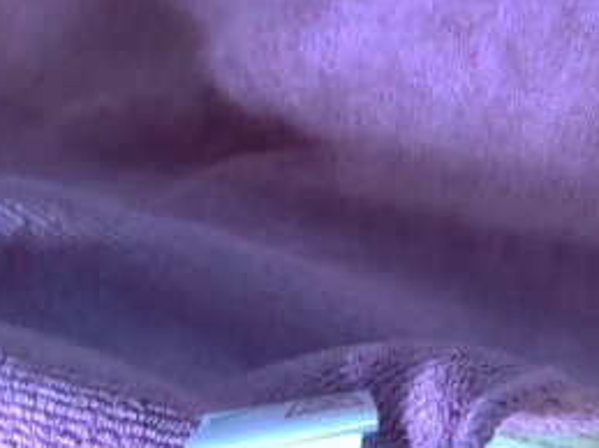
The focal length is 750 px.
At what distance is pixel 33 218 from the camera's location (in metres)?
0.202

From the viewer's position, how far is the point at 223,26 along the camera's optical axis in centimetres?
23.7

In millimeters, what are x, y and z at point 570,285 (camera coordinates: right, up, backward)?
(65, -15, -172)

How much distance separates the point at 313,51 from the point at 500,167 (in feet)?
0.215

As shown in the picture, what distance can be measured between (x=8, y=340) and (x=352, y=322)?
0.234ft

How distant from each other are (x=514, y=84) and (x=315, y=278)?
7.0 cm

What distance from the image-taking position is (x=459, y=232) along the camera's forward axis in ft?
0.619

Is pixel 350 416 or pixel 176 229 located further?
pixel 176 229

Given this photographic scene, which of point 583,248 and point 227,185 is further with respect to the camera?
point 227,185

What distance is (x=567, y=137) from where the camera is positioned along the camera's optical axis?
0.575ft

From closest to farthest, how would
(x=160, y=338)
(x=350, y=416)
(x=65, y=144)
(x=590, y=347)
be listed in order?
(x=350, y=416), (x=590, y=347), (x=160, y=338), (x=65, y=144)

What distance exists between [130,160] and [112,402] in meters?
0.124

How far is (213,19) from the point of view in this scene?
9.44 inches

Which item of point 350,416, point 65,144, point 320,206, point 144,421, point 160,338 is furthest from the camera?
point 65,144

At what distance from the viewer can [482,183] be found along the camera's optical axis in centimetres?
18.7

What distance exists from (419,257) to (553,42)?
0.209ft

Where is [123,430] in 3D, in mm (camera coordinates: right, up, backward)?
(-28, -34, -130)

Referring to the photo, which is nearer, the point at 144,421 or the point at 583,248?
the point at 144,421

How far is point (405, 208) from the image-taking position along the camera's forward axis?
197mm

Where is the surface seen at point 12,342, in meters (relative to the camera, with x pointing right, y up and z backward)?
(-0.051, -0.022, -0.151)

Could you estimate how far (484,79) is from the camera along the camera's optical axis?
188mm

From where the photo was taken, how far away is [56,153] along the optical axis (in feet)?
0.841
